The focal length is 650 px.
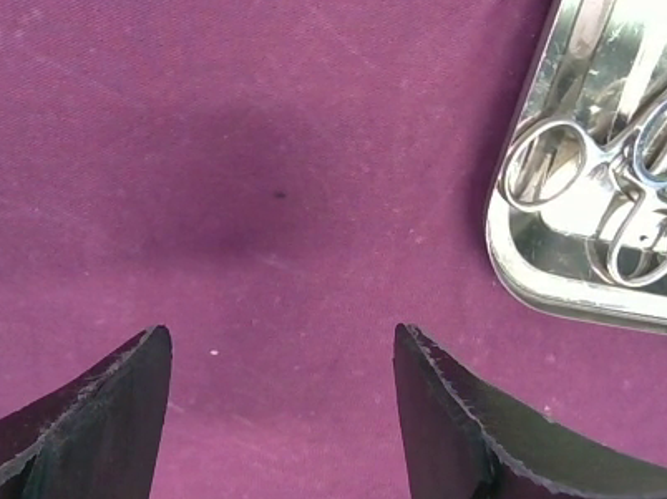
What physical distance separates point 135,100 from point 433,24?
3.12 inches

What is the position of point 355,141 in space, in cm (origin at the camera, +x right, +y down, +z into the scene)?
(0.6, -2.9, 17.6)

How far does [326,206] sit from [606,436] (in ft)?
0.441

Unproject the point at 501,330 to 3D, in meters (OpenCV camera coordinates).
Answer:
(0.053, 0.026, 0.207)

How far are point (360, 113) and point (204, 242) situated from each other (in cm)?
5.6

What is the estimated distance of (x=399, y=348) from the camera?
142mm

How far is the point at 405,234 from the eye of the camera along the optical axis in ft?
0.622

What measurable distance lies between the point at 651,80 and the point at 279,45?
0.104 metres

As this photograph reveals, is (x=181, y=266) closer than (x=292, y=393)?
Yes

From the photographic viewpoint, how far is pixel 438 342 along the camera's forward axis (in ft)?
0.674

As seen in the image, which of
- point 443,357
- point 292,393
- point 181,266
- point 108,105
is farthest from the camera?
point 292,393

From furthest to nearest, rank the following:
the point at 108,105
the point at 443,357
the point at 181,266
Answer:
the point at 181,266 → the point at 108,105 → the point at 443,357

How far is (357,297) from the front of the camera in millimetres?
195

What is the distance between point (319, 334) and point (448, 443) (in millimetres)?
105

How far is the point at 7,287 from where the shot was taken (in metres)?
0.175

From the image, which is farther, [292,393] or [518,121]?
[292,393]

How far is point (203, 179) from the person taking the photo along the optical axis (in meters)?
0.173

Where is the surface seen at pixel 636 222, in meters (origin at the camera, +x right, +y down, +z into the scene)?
(0.091, -0.008, 0.196)

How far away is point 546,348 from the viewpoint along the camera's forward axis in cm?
21.3

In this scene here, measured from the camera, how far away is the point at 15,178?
0.165 metres

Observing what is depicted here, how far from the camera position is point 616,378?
22.1cm

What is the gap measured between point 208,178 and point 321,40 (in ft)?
0.154
